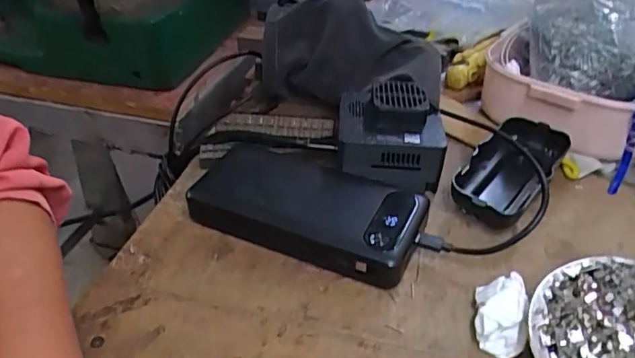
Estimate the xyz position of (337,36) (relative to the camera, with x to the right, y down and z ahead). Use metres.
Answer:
(0.015, -0.109, 0.405)

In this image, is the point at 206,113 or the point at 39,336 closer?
the point at 39,336

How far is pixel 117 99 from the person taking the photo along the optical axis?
572 mm

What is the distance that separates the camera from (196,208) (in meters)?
0.356

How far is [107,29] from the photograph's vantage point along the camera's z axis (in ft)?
1.869

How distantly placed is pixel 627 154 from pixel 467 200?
14.1 centimetres

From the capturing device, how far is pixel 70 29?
0.602 meters

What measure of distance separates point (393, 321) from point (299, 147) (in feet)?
0.499

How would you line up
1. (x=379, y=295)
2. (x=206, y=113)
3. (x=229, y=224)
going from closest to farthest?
(x=379, y=295), (x=229, y=224), (x=206, y=113)

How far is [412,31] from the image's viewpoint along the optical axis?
54.0 cm

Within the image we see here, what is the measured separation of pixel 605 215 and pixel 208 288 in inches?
10.76

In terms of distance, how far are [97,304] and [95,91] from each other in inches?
13.29

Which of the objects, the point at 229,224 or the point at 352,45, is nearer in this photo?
the point at 229,224

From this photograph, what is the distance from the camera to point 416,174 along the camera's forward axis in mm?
370

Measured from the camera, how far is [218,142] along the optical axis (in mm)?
417

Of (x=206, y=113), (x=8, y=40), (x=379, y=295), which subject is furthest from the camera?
(x=8, y=40)

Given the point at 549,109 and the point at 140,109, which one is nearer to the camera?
the point at 549,109

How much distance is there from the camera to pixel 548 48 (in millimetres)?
405

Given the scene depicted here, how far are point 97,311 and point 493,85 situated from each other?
34.0 cm

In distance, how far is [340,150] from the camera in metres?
0.372

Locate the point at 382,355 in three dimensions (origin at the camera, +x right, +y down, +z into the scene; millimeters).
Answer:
(35, 95, 284)

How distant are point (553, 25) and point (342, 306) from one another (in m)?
0.286

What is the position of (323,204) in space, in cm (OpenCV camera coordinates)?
(0.4, 1.7, 33.8)
